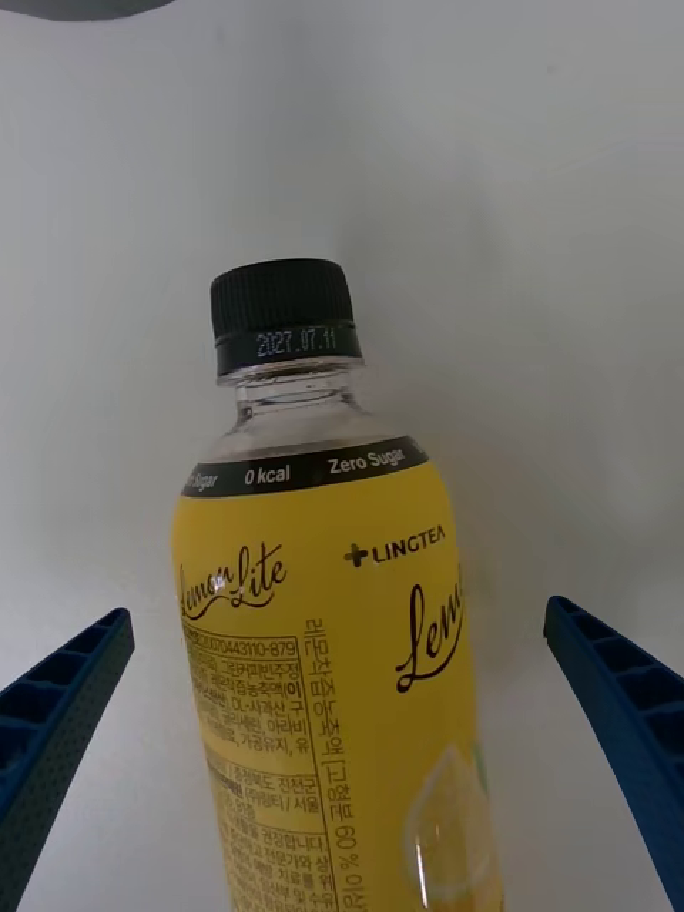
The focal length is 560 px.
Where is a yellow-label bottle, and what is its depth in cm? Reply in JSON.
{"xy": [335, 669], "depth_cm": 9.9}
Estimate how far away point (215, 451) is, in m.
0.12
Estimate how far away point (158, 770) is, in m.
0.18
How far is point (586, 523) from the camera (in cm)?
14.8
